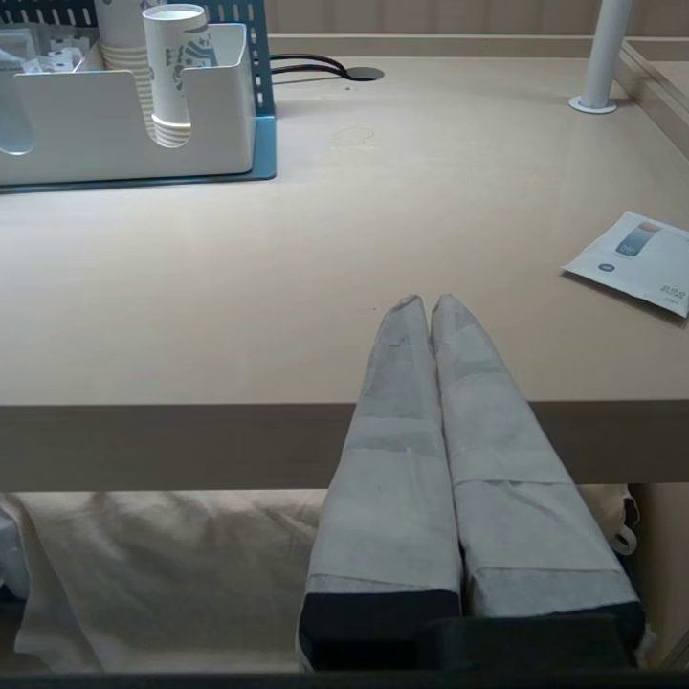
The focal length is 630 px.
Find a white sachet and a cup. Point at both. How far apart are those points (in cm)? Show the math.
White sachet: pixel (656, 261), depth: about 48.9 cm
Cup: pixel (176, 34), depth: about 52.2 cm
Offset across the image: about 43.5 cm
Depth offset = 52.2 - 48.9 = 3.3 cm
Total distance = sqrt(offset across the image^2 + depth offset^2) = sqrt(43.5^2 + 3.3^2) = 43.6 cm
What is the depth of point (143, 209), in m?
0.555
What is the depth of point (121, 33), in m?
0.561
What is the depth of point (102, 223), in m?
0.538
